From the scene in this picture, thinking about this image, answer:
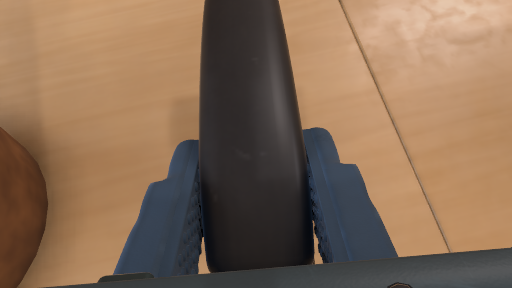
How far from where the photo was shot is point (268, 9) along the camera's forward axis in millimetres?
178

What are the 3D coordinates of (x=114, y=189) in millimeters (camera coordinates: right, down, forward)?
(-137, 44, 412)

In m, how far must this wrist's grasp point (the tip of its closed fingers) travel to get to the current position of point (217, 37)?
0.049

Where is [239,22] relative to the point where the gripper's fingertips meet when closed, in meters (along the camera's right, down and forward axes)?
(-0.006, -0.054, 0.008)

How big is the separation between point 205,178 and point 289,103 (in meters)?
0.039

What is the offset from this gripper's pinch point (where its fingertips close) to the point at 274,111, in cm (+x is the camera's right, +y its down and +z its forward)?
(0.7, -1.6, -2.1)

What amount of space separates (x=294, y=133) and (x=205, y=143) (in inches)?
1.16

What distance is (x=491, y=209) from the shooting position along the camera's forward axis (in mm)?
375

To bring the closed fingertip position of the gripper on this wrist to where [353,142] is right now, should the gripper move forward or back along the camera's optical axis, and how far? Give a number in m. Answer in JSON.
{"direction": "forward", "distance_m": 0.251}

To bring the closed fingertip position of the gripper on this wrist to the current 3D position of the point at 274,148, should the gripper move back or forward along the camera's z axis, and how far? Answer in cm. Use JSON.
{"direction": "back", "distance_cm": 2.8}

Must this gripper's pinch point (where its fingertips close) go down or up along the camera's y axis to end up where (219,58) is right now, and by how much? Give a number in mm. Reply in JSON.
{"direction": "up", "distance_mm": 37}

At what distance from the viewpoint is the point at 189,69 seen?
18.55 inches

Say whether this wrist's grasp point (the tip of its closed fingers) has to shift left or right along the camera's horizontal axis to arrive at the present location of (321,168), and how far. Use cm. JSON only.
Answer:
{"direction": "right", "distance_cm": 2.1}

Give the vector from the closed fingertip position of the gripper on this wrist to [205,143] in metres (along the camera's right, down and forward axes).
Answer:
(-0.016, -0.005, -0.023)

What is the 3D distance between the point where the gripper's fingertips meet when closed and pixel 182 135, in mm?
280

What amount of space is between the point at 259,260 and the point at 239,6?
10.8 cm

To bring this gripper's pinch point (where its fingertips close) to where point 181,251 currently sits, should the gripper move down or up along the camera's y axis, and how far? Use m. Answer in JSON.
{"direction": "down", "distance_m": 0.022}

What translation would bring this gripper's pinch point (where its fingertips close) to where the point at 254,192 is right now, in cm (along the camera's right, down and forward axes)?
(0.0, 1.0, -3.5)

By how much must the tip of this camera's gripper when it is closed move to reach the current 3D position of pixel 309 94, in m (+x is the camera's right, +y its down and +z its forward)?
(0.056, -0.056, 0.280)

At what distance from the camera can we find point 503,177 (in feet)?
1.271
